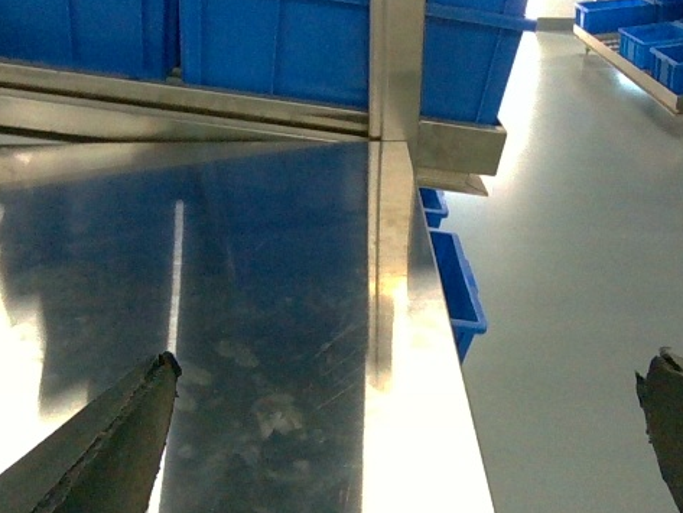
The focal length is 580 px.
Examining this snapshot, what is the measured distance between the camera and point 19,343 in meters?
0.426

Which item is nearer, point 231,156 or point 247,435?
point 247,435

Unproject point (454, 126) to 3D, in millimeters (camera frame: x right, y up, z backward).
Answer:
(158, 183, -799)

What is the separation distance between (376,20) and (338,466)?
0.526 meters

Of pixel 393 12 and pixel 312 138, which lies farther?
pixel 312 138

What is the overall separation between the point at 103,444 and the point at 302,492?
0.259 m

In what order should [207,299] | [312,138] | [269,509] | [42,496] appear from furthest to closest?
[312,138], [207,299], [269,509], [42,496]

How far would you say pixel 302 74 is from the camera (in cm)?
79.0

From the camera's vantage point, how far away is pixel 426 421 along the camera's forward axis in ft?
1.180

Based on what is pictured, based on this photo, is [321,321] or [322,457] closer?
[322,457]

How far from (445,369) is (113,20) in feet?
2.297

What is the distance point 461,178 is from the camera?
0.855m

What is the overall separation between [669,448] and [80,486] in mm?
89

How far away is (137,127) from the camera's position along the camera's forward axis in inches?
30.02

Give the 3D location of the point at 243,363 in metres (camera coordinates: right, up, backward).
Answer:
(-0.068, -0.075, -0.406)

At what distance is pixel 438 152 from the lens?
2.680 ft

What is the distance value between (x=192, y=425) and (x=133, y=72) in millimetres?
652

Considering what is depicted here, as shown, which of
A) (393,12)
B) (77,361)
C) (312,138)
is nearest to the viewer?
(77,361)

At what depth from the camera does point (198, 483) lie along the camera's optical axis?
324mm

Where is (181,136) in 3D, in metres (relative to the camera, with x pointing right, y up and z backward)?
(-0.215, 0.161, -0.771)

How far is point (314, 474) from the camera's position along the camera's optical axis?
32.8cm

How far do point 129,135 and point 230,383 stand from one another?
19.58 inches

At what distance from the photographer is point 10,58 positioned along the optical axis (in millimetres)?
797
